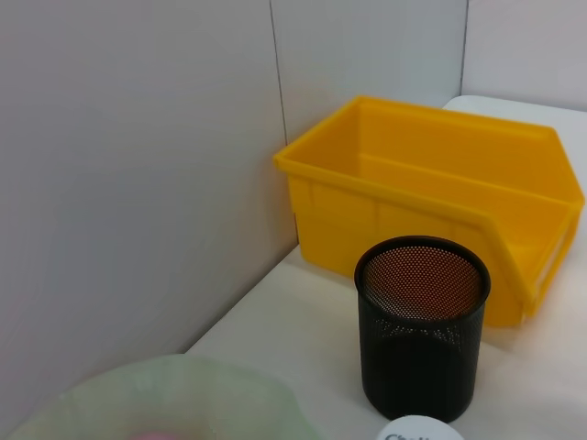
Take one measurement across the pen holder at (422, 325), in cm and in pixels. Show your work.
Physical size ≈ 7.4 cm
Edges: (359, 324), (481, 332)
Apparent size = √((481 − 359)² + (332 − 324)²) = 122 px
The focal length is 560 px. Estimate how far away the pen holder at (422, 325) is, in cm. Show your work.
Distance from the camera = focal length × physical size ÷ apparent size = 560 × 7.4 ÷ 122 = 34.0 cm
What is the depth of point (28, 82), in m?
0.297
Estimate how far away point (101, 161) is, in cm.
34.7
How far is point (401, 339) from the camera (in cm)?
33.2
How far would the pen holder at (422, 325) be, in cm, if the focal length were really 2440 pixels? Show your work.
Distance from the camera = focal length × physical size ÷ apparent size = 2440 × 7.4 ÷ 122 = 148.0 cm
